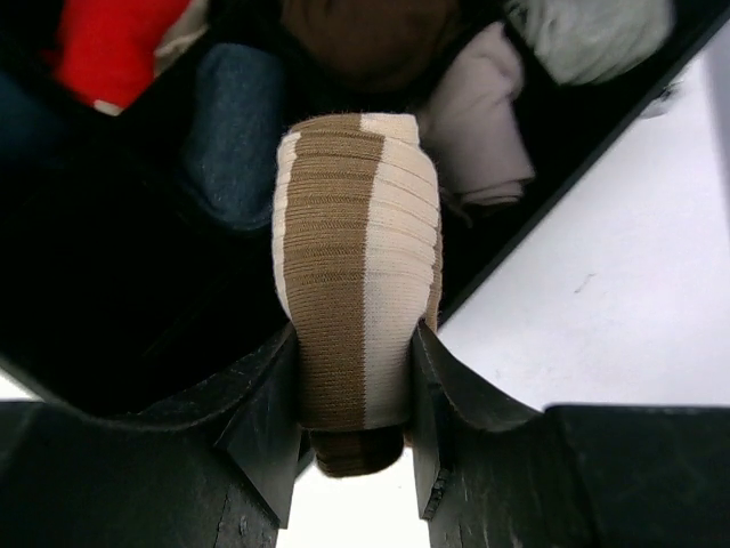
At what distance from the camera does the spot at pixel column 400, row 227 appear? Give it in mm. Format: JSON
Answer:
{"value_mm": 115}
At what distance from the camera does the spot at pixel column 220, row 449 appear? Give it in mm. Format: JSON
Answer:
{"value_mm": 64}
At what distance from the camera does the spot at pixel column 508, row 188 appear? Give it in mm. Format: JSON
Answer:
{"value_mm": 219}
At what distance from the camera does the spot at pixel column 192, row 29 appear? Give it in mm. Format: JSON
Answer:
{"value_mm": 201}
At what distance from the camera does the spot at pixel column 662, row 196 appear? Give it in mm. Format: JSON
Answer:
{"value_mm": 302}
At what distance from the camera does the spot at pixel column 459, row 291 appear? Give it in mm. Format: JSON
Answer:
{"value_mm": 202}
